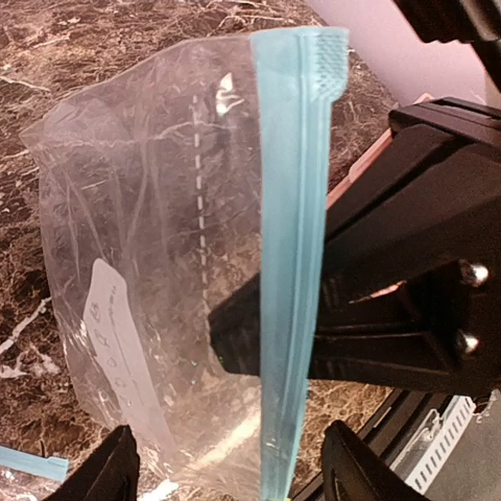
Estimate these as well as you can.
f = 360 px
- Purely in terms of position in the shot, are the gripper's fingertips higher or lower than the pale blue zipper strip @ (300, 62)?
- Lower.
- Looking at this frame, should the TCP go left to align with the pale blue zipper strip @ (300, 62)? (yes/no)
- No.
